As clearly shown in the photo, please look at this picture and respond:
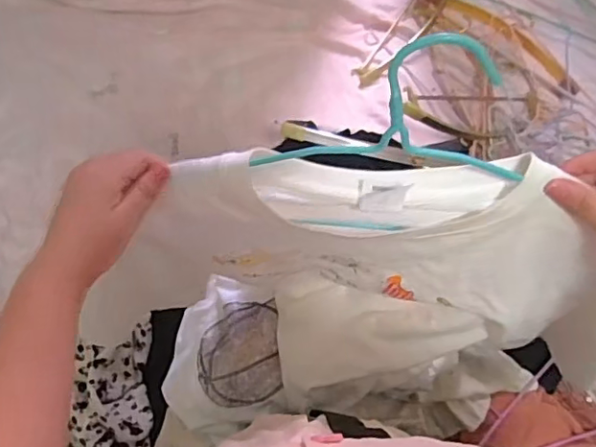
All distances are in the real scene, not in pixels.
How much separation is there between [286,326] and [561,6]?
34.96 inches

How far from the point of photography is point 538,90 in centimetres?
110.4

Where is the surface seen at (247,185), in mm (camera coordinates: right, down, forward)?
(-39, -28, 404)

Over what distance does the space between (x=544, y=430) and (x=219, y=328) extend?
44.8 centimetres

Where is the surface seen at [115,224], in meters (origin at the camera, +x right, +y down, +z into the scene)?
(-0.131, 0.001, 0.384)

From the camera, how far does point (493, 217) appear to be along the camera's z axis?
0.421m

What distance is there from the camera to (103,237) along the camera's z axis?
0.380 m

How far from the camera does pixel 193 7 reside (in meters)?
1.133

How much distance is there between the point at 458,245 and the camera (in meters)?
0.452

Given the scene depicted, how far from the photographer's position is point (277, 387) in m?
0.669

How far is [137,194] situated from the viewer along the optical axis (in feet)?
1.292

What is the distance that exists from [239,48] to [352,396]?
0.762 metres

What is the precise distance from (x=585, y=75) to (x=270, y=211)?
36.47 inches

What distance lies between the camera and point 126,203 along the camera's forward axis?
388 mm

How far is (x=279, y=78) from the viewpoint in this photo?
1.126m

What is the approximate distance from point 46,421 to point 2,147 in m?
0.805

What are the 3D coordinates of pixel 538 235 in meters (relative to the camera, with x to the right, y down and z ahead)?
(0.170, 0.008, 0.435)

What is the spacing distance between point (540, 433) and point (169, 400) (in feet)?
1.599
